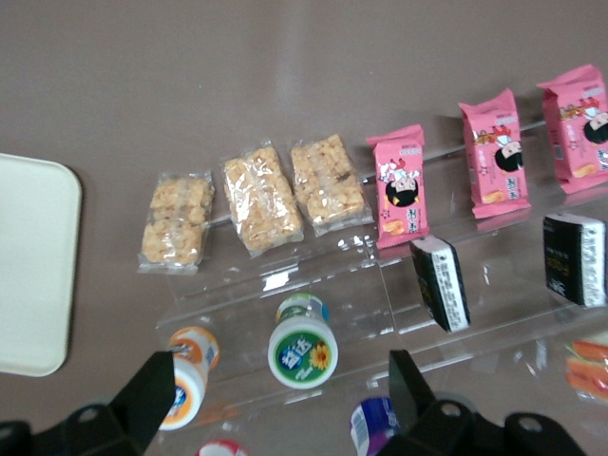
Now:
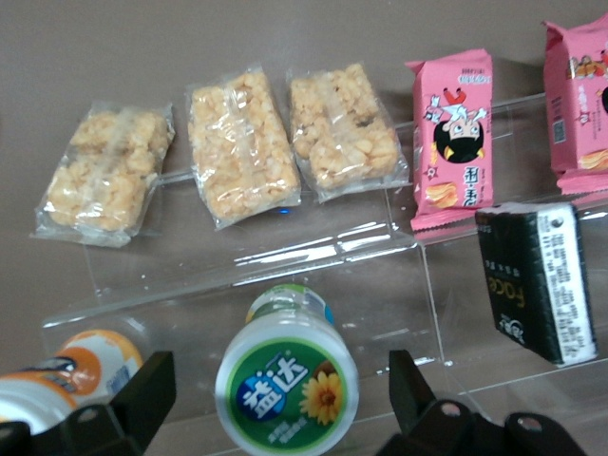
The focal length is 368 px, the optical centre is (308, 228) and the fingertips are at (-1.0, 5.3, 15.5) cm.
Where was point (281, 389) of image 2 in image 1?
[299, 354]
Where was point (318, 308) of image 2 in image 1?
[318, 308]
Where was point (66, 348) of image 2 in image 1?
[177, 339]
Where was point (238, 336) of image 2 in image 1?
[276, 330]
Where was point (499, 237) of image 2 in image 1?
[418, 262]
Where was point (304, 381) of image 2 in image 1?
[310, 350]
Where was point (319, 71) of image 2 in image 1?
[309, 142]
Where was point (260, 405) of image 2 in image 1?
[290, 362]
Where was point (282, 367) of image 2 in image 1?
[299, 344]
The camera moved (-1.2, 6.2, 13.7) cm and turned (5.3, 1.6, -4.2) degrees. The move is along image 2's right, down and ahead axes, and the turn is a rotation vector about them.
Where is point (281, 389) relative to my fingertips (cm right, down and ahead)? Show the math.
Match in image 1: (299, 354)
Lens distortion: small
Corrected for the turn = (299, 354) rotated by (-5.3, -1.6, 4.2) degrees = (277, 392)
Disparity in x = 277 - 281 = -4 px, too small to triangulate
Depth by eye ~ 13.7 cm
Right of the camera = (x - centre x) * depth / focal length = (281 - 308) * 13.7 / 368 = -1.0 cm
Down from the camera = (y - centre y) * depth / focal length = (389 - 228) * 13.7 / 368 = 6.0 cm
Offset = (right, down, depth) - fingertips = (-1.0, 6.0, 13.7) - (-1.0, 5.3, 15.5) = (0.0, 0.7, -1.8) cm
If I closed now, would that point be between the fingertips? yes
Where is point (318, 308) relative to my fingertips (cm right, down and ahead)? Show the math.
Match in image 1: (318, 308)
Lens distortion: small
Corrected for the turn = (318, 308) rotated by (-5.3, -1.6, 4.2) degrees = (301, 345)
Disparity in y = 345 - 308 = 37 px
Pixels from centre = 345 - 228 = 117 px
Depth = (focal length * move down - pixels from centre * move ahead) / disparity = (368 * 6.2 - 117 * 13.7) / 37 = (2281.6 - 1602.9) / 37 = 678.7 / 37 = 18.3 cm
Right of the camera = (x - centre x) * depth / focal length = (318 - 308) * 18.3 / 368 = 0.5 cm
Down from the camera = (y - centre y) * depth / focal length = (308 - 228) * 18.3 / 368 = 4.0 cm
Offset = (right, down, depth) - fingertips = (0.5, 4.0, 18.3) - (-1.0, 5.3, 15.5) = (1.5, -1.3, 2.8) cm
If I closed now, would that point be between the fingertips? no
